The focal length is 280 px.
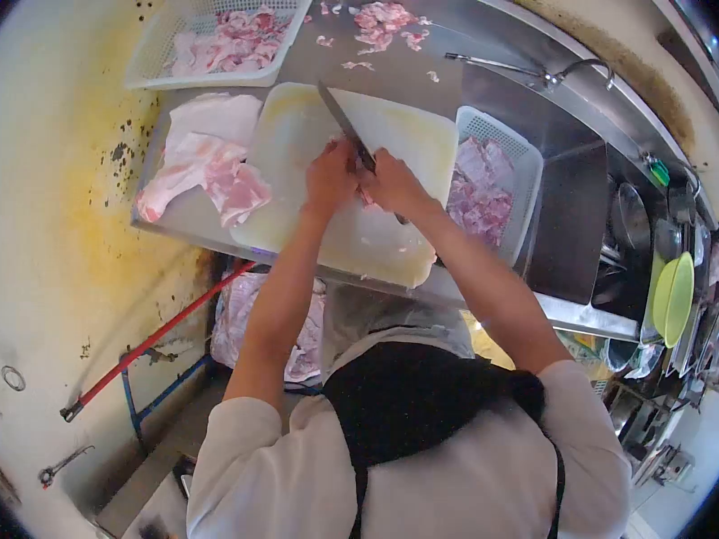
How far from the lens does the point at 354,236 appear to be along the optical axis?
0.493m

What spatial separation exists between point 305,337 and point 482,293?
3.285ft

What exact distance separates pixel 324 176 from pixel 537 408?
0.416 metres

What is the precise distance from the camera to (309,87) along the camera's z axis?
1.505ft

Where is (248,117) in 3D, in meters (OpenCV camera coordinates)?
(-0.225, -0.311, 0.469)

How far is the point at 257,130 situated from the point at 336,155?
0.192 m

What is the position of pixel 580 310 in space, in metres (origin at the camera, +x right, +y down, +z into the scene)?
(0.597, 0.116, 0.562)

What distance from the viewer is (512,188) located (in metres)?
0.795

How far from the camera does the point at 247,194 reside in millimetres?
474

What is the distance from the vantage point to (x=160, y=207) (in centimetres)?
49.1

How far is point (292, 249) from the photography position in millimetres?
384

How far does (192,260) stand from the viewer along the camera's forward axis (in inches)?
39.12

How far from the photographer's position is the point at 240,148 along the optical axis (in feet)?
1.573

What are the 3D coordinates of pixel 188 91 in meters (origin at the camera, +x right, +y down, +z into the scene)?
(-0.404, -0.421, 0.460)

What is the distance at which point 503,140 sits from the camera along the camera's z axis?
75.3 centimetres
